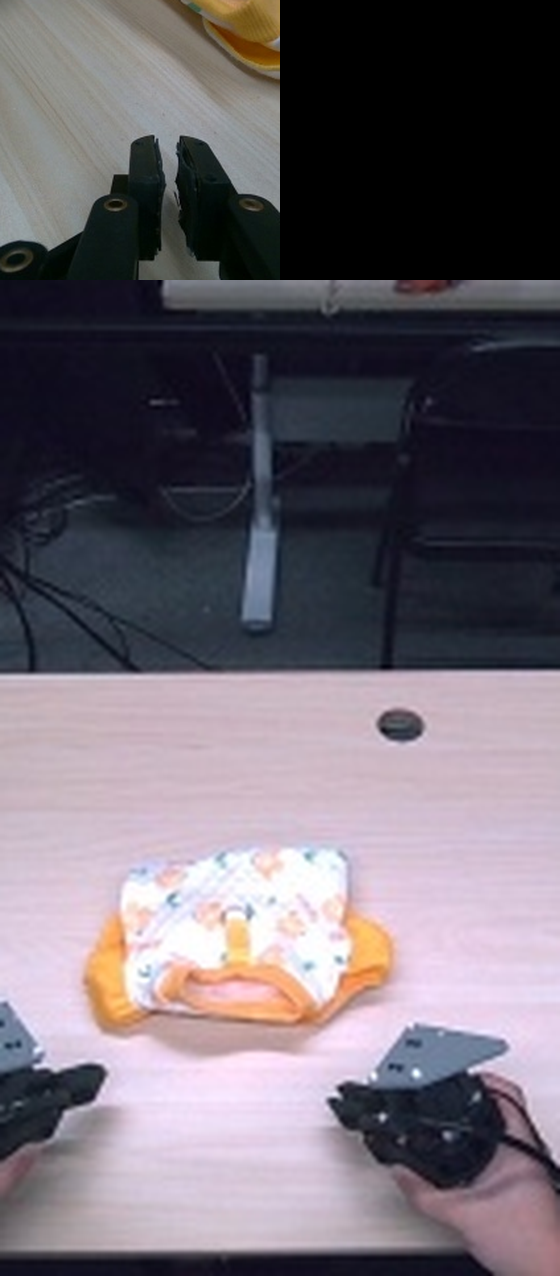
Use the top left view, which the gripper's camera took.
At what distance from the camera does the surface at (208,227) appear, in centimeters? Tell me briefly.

It's 7.5 cm away.

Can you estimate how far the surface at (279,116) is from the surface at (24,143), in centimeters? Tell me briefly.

roughly 12.4 cm

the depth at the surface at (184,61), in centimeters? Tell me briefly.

The camera is 16.0 cm from the surface at (184,61).

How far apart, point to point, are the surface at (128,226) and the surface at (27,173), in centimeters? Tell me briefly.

Close to 8.4 cm.

